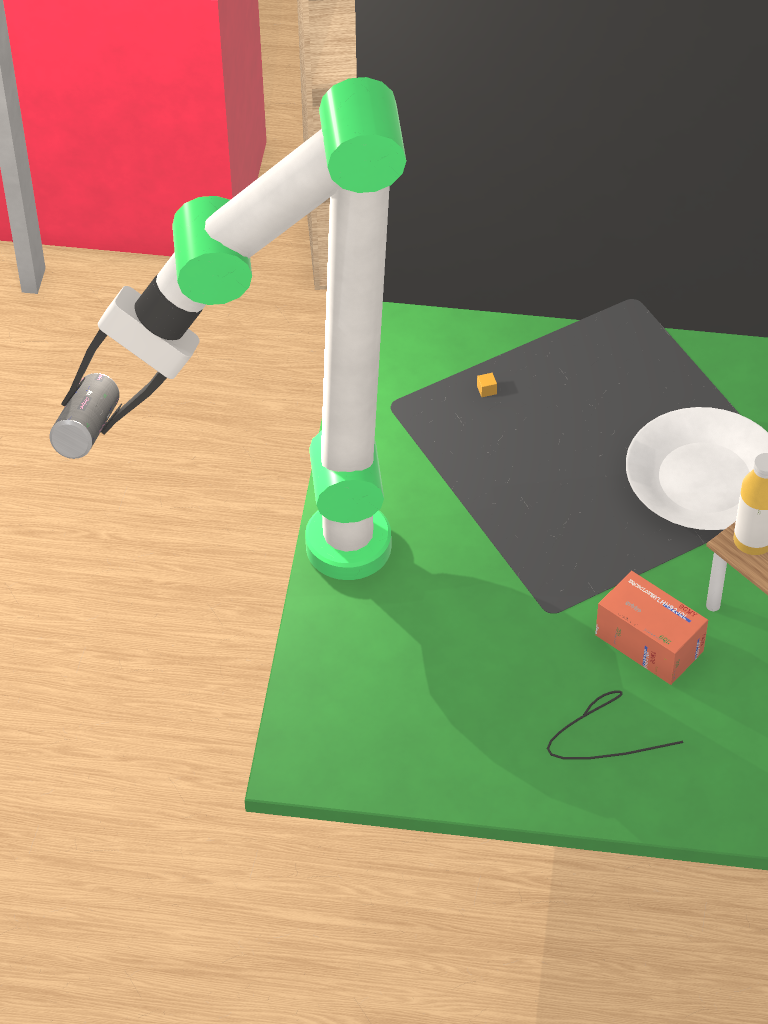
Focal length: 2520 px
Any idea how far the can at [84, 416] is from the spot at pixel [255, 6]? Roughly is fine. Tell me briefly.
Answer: Looks like 174 cm.
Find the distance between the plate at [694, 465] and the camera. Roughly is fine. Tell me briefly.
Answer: 344 cm or so.
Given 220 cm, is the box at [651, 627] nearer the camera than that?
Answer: No
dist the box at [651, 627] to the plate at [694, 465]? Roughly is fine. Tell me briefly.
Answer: ~34 cm
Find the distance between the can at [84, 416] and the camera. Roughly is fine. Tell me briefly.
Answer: Roughly 305 cm.
